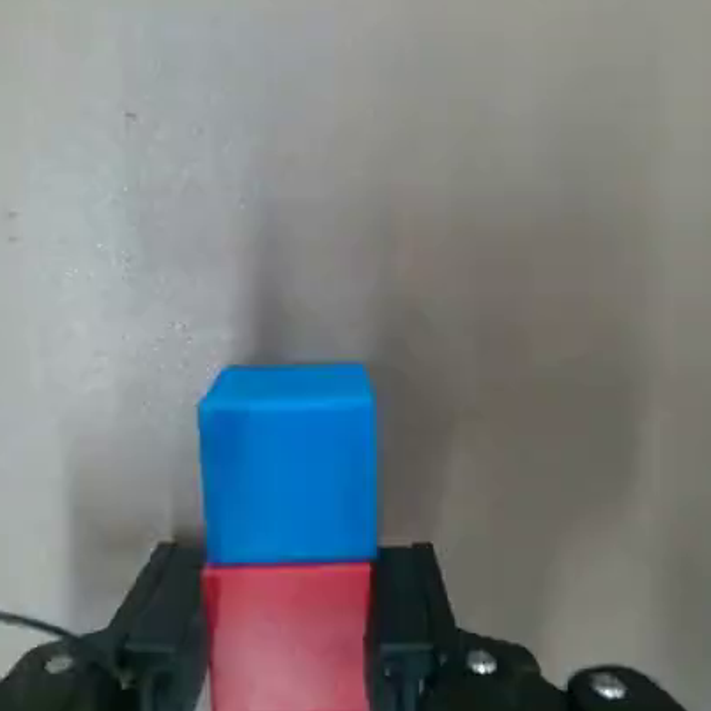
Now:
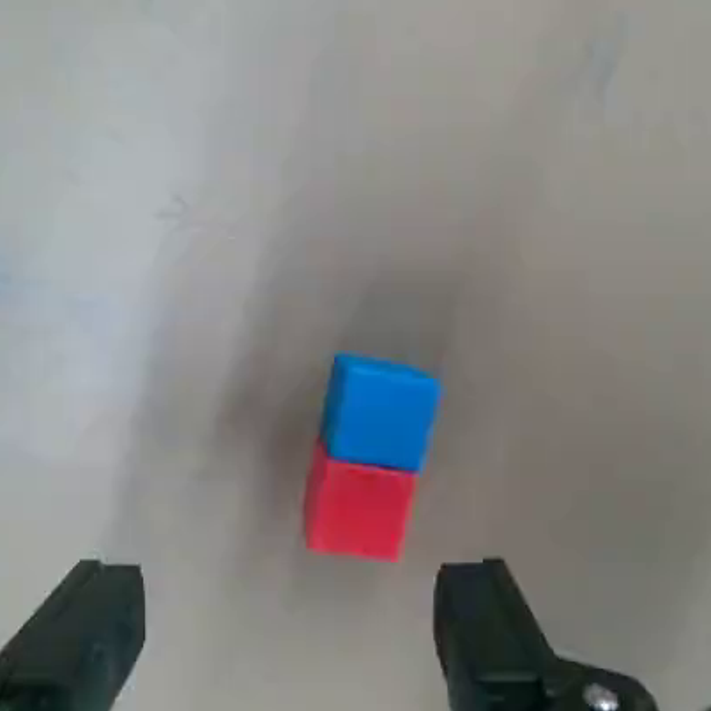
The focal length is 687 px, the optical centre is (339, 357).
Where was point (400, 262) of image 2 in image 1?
[281, 197]
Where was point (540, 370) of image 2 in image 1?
[568, 308]
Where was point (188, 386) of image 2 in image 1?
[5, 484]
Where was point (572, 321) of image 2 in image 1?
[599, 212]
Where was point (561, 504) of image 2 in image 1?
[666, 515]
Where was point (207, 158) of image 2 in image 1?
out of view
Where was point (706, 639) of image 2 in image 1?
out of view
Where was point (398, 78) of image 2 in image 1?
out of view
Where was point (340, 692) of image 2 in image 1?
out of view
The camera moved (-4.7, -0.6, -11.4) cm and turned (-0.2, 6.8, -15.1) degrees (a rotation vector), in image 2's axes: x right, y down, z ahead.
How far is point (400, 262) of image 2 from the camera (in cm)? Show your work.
Same point in image 1: (281, 197)
Lens distortion: small
Without the rotation = (281, 197) rotated by (0.2, -6.8, 15.1) degrees = (244, 172)
Parallax in x = 244 - 400 = -156 px
Pixels from centre = 244 - 339 = -95 px
Depth = (focal length * move right - pixels from centre * move ahead) / parallax = (687 * (-4.7) - (-95) * (-11.4)) / (-156) = (-3228.9 - 1083) / (-156) = -4311.9 / (-156) = 27.6 cm
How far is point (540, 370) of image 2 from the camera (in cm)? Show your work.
Same point in image 1: (568, 308)
Lens distortion: small
Without the rotation = (568, 308) rotated by (0.2, -6.8, 15.1) degrees = (486, 356)
Parallax in x = 486 - 540 = -54 px
Pixels from centre = 486 - 339 = 147 px
Depth = (focal length * move right - pixels from centre * move ahead) / parallax = (687 * (-4.7) - 147 * (-11.4)) / (-54) = (-3228.9 - (-1675.8)) / (-54) = -1553.1 / (-54) = 28.8 cm
